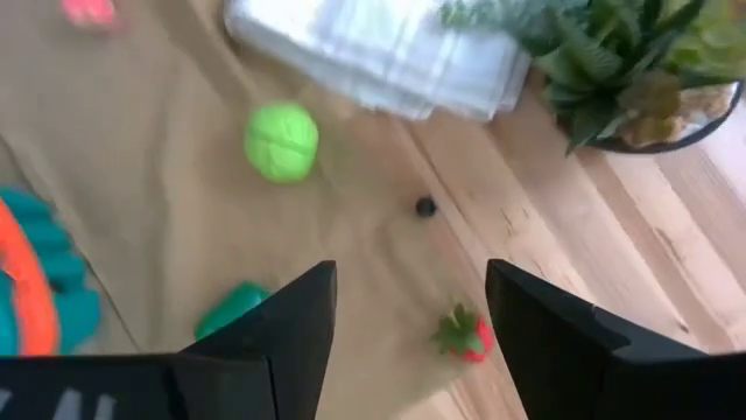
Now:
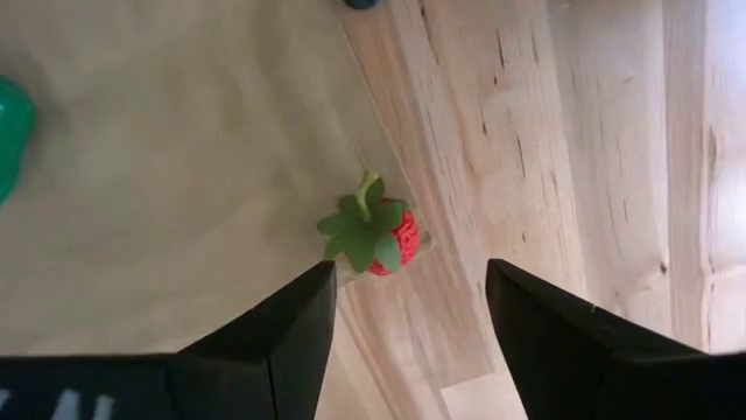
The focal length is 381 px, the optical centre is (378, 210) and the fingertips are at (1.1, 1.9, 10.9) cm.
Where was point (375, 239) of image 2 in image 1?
[465, 336]
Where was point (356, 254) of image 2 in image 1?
[458, 348]
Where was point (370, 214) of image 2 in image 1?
[458, 323]
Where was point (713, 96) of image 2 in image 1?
[646, 209]
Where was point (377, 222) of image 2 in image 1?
[463, 326]
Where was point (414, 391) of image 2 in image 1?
out of view
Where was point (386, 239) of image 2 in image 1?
[471, 334]
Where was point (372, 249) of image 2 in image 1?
[464, 342]
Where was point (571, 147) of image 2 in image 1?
[570, 258]
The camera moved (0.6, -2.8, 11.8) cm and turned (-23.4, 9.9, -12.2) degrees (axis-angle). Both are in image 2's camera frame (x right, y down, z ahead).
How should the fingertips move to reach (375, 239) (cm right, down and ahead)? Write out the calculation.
Match in image 1: (465, 336)
Lens distortion: small
Without the rotation = (465, 336) rotated by (23.4, -9.9, 12.2) degrees = (384, 183)
Disparity in y = 183 - 239 = -56 px
Pixels from centre = 183 - 210 = -27 px
Depth = (focal length * move down - pixels from centre * move ahead) / disparity = (381 * (-2.8) - (-27) * 11.8) / (-56) = (-1066.8 - (-318.6)) / (-56) = -748.2 / (-56) = 13.4 cm
Right of the camera = (x - centre x) * depth / focal length = (375 - 378) * 13.4 / 381 = -0.1 cm
Down from the camera = (y - centre y) * depth / focal length = (239 - 210) * 13.4 / 381 = 1.0 cm
From the fingertips = (right, down, depth) - fingertips = (-0.1, 1.0, 13.4) - (1.1, 1.9, 10.9) = (-1.2, -0.9, 2.5) cm
Between the fingers? no
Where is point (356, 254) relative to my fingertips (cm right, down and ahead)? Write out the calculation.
Match in image 1: (458, 348)
Lens distortion: small
Without the rotation = (458, 348) rotated by (23.4, -9.9, 12.2) degrees = (375, 192)
Disparity in y = 192 - 254 = -62 px
Pixels from centre = 192 - 210 = -18 px
Depth = (focal length * move down - pixels from centre * move ahead) / disparity = (381 * (-2.8) - (-18) * 11.8) / (-62) = (-1066.8 - (-212.4)) / (-62) = -854.4 / (-62) = 13.8 cm
Right of the camera = (x - centre x) * depth / focal length = (356 - 378) * 13.8 / 381 = -0.8 cm
Down from the camera = (y - centre y) * depth / focal length = (254 - 210) * 13.8 / 381 = 1.6 cm
From the fingertips = (right, down, depth) - fingertips = (-0.8, 1.6, 13.8) - (1.1, 1.9, 10.9) = (-1.9, -0.3, 2.9) cm
Between the fingers? no
